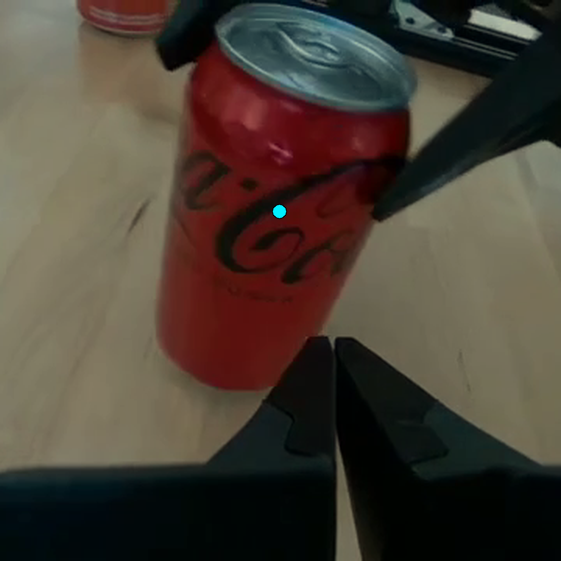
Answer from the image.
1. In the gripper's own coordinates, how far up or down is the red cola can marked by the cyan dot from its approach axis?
Nudge it 0.027 metres up.
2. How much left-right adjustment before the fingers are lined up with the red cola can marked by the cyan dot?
My estimate is 0.011 metres left.
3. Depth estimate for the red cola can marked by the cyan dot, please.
About 0.125 metres from the camera.
